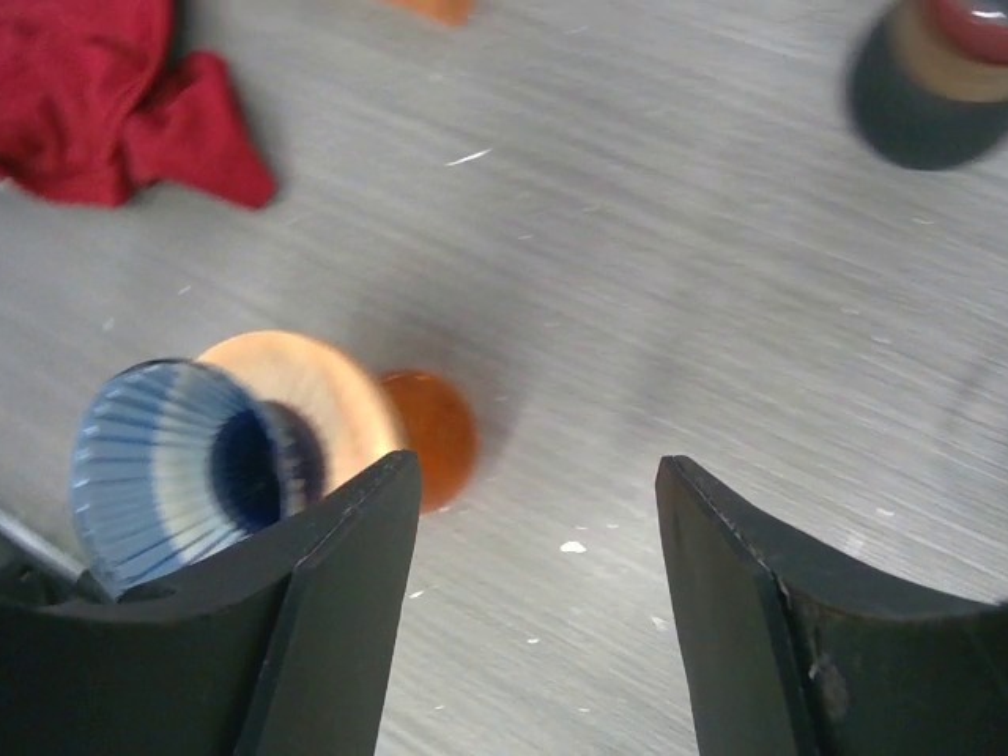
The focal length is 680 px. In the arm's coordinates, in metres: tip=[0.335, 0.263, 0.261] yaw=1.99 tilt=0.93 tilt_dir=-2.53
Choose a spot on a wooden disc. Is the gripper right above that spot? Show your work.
Wooden disc: pixel (429, 400)
Spot straight below the gripper: (651, 431)
Offset right in the image ≈ -0.127 m
Offset up in the image ≈ 0.018 m
Image right, in the arm's axes = (cos(yaw), sin(yaw)) = (cos(1.99), sin(1.99)) = (-0.407, 0.913)
Image up, in the arm's axes = (-sin(yaw), cos(yaw)) = (-0.913, -0.407)
Move = offset right * image right + offset up * image up = -0.127 * (-0.407, 0.913) + 0.018 * (-0.913, -0.407) = (0.035, -0.123) m
New position = tip + move = (0.335, 0.263) + (0.035, -0.123) = (0.370, 0.140) m
Length of the move = sqrt(0.035^2 + (-0.123)^2) = 0.128 m
Lined up (within 0.02 m)? 0.128 >= 0.02, so no
